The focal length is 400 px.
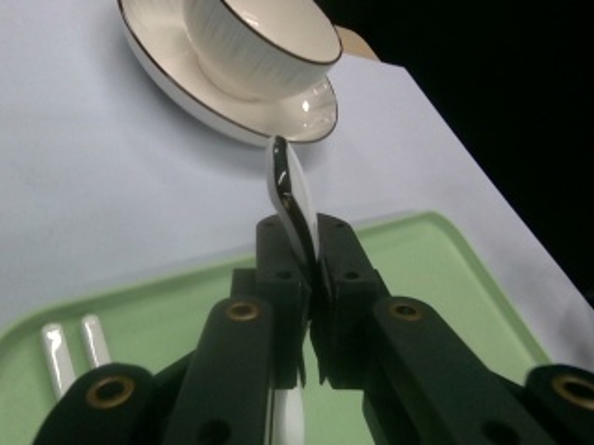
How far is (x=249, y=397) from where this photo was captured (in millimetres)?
52

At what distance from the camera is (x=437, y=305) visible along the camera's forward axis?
318 mm

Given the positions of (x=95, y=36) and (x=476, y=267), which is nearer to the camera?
(x=95, y=36)

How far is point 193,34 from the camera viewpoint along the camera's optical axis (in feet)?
0.81

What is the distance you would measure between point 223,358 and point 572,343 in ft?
1.58

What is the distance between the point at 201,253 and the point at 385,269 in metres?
0.14

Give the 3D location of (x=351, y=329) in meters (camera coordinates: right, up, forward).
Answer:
(0.010, -0.021, 0.079)

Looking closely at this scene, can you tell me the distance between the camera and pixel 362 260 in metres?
0.09

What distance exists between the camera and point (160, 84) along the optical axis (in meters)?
0.23

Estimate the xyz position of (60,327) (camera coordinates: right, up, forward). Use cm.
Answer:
(-8.8, -3.9, 14.2)

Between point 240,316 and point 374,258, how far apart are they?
0.777 feet

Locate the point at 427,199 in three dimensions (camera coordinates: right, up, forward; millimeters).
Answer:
(131, 23, 418)

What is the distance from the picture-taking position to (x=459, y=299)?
343mm

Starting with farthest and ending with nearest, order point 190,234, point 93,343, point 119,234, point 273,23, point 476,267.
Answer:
point 476,267, point 273,23, point 190,234, point 119,234, point 93,343

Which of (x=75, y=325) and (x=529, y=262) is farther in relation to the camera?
(x=529, y=262)

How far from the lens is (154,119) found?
0.24m

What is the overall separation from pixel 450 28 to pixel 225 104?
3.308 ft

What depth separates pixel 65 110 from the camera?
207 mm

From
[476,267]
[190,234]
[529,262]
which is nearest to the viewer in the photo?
[190,234]

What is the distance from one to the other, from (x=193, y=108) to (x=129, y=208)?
7.6 cm

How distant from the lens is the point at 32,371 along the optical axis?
13.3cm

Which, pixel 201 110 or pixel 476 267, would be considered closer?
pixel 201 110

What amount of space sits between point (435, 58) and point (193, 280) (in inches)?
43.53
